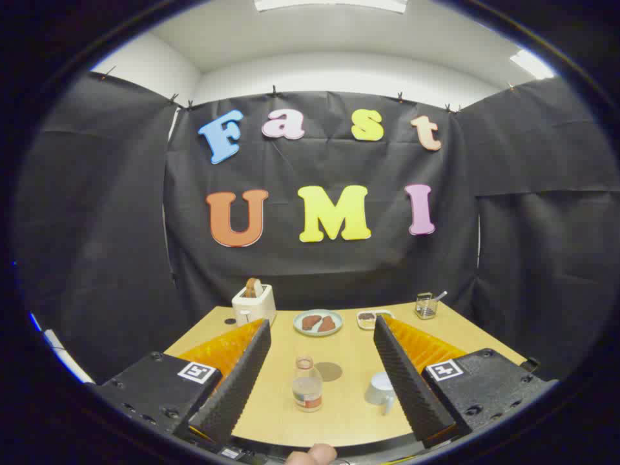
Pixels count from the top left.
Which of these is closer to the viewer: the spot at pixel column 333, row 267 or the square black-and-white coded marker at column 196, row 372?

the square black-and-white coded marker at column 196, row 372

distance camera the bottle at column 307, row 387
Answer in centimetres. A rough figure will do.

roughly 28 centimetres

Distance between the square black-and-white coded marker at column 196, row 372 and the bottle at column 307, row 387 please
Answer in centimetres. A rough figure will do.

roughly 34 centimetres

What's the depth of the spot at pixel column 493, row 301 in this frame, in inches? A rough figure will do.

roughly 32 inches

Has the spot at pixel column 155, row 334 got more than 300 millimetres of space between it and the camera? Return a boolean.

true

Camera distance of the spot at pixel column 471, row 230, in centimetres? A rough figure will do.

roughly 99 centimetres

